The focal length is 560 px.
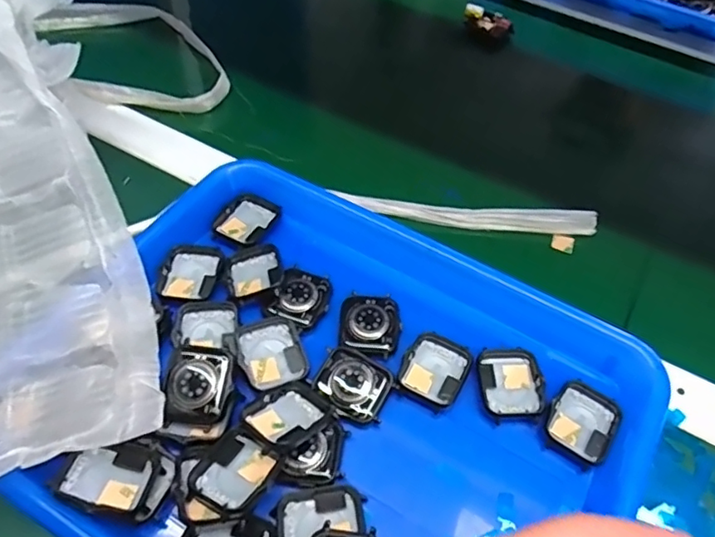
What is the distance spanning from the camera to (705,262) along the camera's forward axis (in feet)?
4.135

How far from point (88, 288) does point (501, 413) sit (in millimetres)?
245

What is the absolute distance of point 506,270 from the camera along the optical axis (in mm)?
416

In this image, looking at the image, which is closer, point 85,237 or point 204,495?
point 204,495

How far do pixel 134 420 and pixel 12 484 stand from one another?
5.8 centimetres

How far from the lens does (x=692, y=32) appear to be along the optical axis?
0.560 meters

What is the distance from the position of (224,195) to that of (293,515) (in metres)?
0.219

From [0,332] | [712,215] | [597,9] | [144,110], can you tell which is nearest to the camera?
[0,332]

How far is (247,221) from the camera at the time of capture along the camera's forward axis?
1.353ft

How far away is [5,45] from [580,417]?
1.282 ft

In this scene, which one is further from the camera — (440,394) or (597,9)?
(597,9)

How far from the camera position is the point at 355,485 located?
0.304 meters

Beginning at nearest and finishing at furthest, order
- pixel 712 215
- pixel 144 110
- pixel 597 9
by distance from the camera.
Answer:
pixel 144 110
pixel 597 9
pixel 712 215

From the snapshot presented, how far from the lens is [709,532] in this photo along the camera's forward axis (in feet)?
0.960

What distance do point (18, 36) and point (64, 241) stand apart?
0.121 meters

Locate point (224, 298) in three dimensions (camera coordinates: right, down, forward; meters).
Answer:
(-0.084, 0.019, 0.363)

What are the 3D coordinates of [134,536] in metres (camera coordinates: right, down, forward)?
(-0.108, 0.130, 0.278)

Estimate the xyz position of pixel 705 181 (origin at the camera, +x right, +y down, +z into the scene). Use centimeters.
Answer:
(71.4, -17.8, 110.8)

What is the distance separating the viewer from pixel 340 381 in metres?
0.323

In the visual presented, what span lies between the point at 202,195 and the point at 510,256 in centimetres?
22.8

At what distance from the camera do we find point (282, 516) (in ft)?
0.951

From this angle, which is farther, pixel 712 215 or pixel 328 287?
pixel 712 215

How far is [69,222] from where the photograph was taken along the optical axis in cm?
33.7
